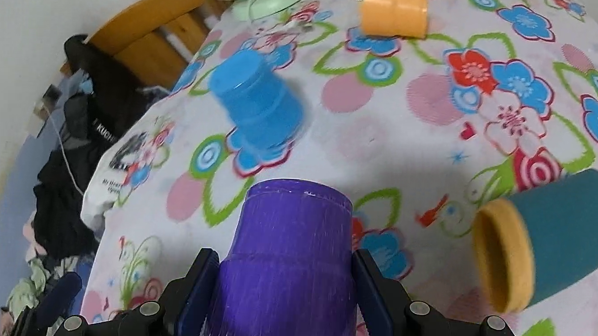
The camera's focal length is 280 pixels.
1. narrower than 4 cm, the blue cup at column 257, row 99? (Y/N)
N
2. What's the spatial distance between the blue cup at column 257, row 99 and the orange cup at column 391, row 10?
That's roughly 16.9 cm.
